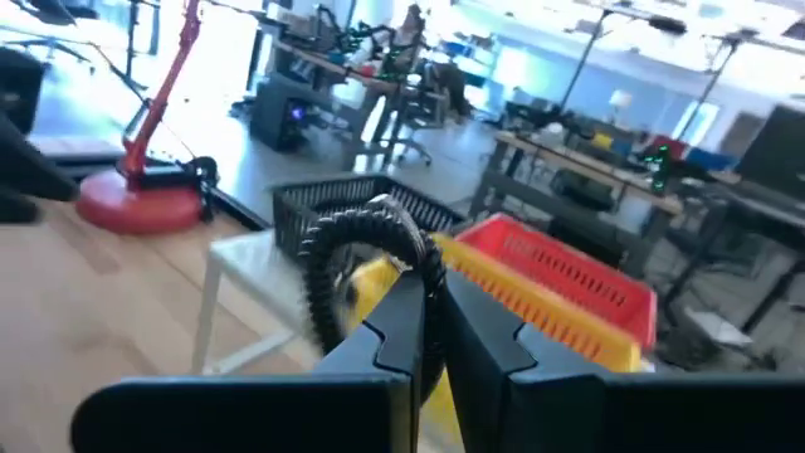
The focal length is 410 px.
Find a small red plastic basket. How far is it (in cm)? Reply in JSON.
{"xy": [616, 297], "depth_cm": 35.3}
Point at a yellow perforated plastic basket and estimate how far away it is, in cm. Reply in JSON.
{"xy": [560, 320], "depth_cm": 26.8}
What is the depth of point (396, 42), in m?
3.57
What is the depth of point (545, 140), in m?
2.80
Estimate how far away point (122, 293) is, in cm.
41.7
